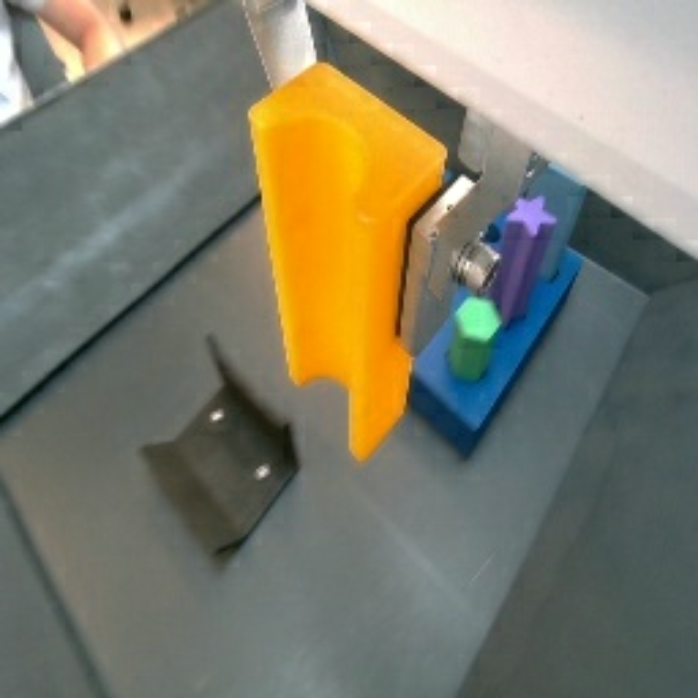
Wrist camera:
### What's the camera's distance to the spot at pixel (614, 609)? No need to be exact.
12 inches

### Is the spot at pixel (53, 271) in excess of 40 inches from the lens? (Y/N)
N

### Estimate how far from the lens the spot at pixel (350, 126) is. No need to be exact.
4 inches

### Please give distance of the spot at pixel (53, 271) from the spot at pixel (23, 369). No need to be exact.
4 inches

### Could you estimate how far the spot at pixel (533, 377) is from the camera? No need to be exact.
19 inches

